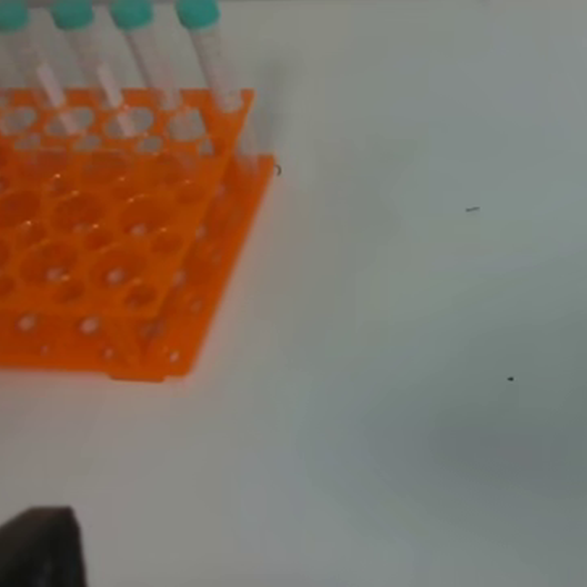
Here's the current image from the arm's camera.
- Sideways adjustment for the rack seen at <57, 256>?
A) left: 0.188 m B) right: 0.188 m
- A
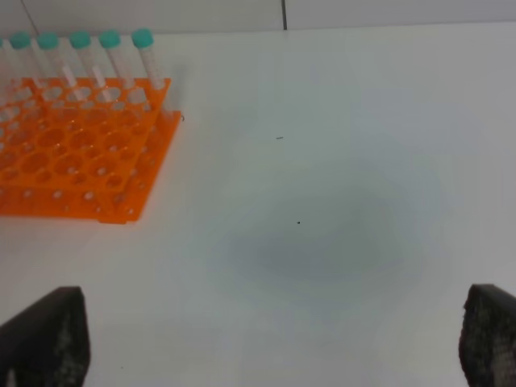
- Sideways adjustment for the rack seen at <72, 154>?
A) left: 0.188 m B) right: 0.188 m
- A
